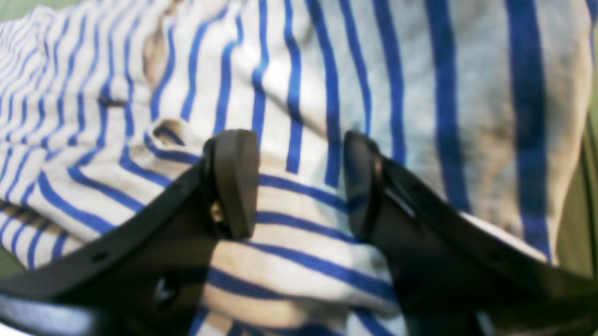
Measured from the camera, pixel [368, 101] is 0.127 m away.
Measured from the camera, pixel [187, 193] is 0.078 m away.
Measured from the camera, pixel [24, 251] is 0.150 m away.
